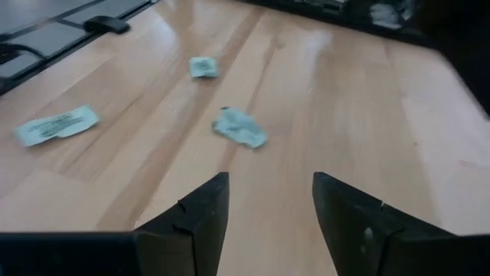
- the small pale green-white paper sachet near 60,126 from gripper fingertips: 20.8 centimeters
